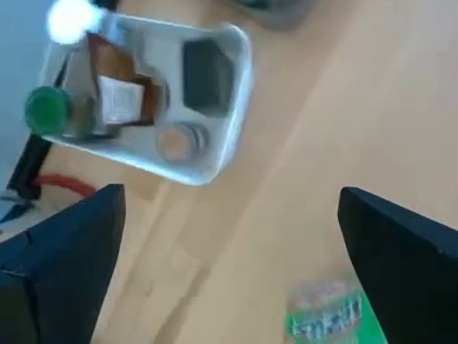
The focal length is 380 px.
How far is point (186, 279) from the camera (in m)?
0.40
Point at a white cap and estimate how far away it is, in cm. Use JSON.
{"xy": [75, 15], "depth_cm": 32.2}
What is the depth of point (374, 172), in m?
0.35
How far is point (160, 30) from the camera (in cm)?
38.2
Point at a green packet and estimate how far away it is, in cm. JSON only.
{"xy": [331, 318], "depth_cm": 36.0}
